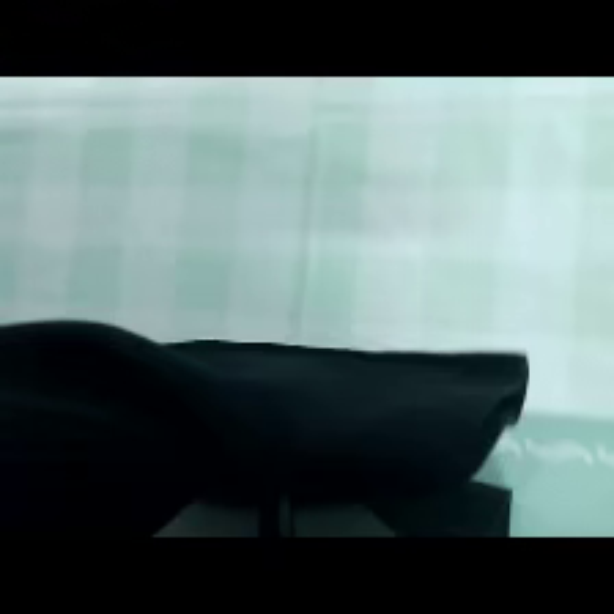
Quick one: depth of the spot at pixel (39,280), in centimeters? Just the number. 44.9
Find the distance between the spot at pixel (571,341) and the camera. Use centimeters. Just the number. 35.0
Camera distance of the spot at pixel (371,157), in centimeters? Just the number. 39.5
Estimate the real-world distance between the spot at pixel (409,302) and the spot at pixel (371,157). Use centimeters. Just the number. 9.6
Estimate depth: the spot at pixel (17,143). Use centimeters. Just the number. 46.7
